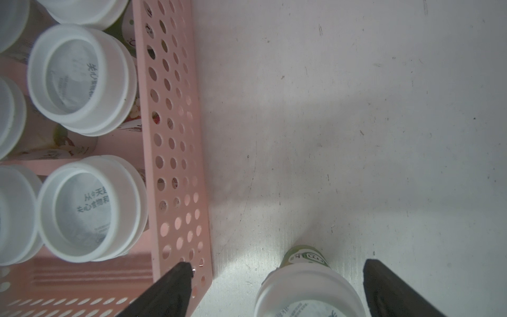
[request] Would the jaws have to travel up or down in the wrist-cam image to be aimed directly at the yogurt cup near (303, 289)?
[reply] down
[request] For alignment with the pale-pink basket near (55, 287), what lateral step should the arm take (inches)? Roughly is fine.
[reply] 10 inches left
[request] Which way is the yogurt cup near (303, 289) from the gripper, left or right?
[reply] right
[request] To aim straight at the pale-pink basket near (55, 287), how far up or down in the gripper frame should the gripper travel (inches)? Roughly is fine.
[reply] 5 inches down
